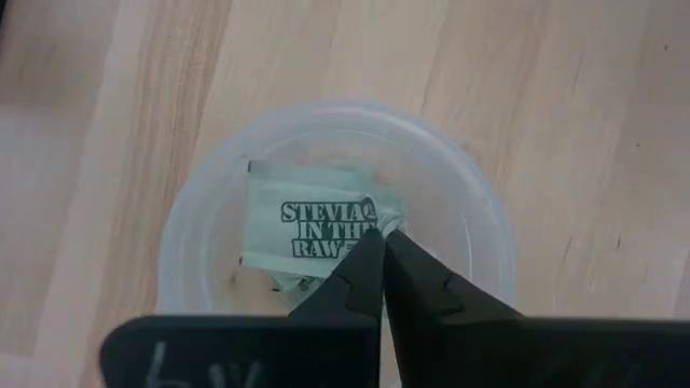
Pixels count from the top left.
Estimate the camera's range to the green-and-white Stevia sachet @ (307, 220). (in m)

0.110 meters.

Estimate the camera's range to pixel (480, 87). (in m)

0.160 meters.

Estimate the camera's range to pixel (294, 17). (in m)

0.155 meters.

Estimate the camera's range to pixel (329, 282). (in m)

0.071 meters.

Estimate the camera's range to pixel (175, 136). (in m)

0.154 meters.

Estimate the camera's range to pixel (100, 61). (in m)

0.152 meters.

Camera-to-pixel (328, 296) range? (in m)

0.066 meters.

